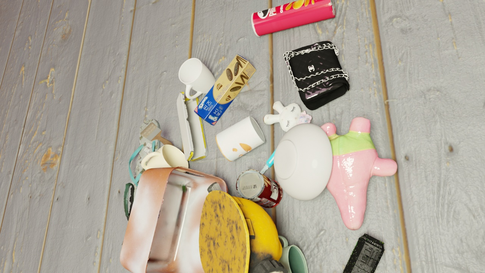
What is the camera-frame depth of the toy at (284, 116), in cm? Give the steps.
Edges: (263, 117), (312, 117)
Real size across the view: about 12.3 cm
Apparent size = 312 - 263 = 49 px
Focal length: about 350 px
Depth = focal length * real size / apparent size = 350 * 12.3 / 49 = 87.9 cm
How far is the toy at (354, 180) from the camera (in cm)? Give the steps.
Edges: (357, 117), (357, 230)
Real size across the view: about 24.4 cm
Apparent size = 230 - 117 = 113 px
Depth = focal length * real size / apparent size = 350 * 24.4 / 113 = 75.6 cm
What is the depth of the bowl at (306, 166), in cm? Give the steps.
Edges: (302, 123), (302, 200)
Real size across the view: about 17.2 cm
Apparent size = 200 - 123 = 77 px
Depth = focal length * real size / apparent size = 350 * 17.2 / 77 = 78.2 cm
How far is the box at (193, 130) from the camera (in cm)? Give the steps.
Edges: (183, 92), (193, 160)
Real size across the view: about 20.3 cm
Apparent size = sqrt((193 - 183)^2 + (160 - 92)^2) = 69 px
Depth = focal length * real size / apparent size = 350 * 20.3 / 69 = 103.0 cm
